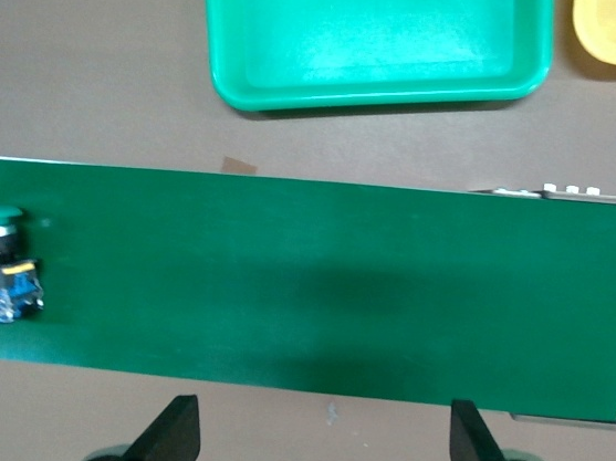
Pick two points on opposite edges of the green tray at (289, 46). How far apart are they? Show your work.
Physical span ≈ 25.1 cm
Edge pixels: (210, 48), (551, 48)
Span in pixels = 551 - 210 = 341 px
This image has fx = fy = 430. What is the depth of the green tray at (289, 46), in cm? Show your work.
Distance = focal length · physical span / span in pixels = 430 · 25.1 / 341 = 31.7 cm
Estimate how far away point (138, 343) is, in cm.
30.5
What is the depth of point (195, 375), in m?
0.306
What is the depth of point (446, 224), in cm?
28.2
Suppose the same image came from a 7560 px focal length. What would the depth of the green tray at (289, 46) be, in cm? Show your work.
Distance = focal length · physical span / span in pixels = 7560 · 25.1 / 341 = 556.5 cm
